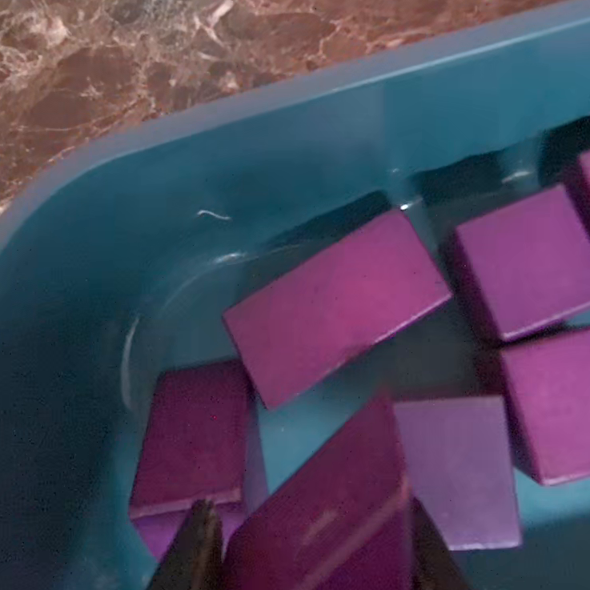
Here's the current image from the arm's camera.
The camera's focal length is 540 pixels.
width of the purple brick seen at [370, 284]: 2.8 centimeters.
